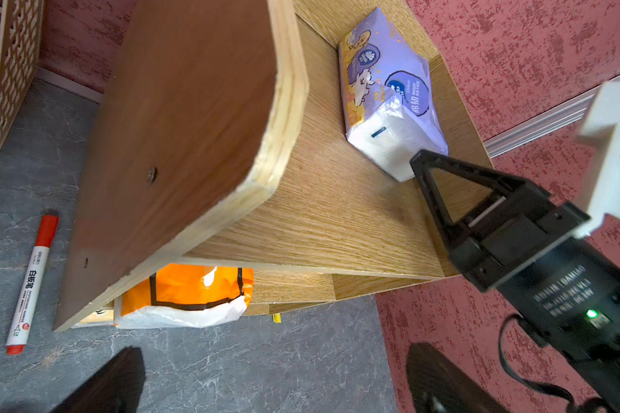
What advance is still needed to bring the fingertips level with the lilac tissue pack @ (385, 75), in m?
0.215 m
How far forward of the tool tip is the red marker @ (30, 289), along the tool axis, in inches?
6.8 in
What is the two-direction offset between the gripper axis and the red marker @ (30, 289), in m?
left: 0.274 m; down: 0.134 m
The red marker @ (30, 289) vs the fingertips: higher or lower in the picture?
higher
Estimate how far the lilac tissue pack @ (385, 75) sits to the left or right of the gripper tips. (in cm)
right: 10.0 cm
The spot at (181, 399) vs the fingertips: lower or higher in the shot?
lower
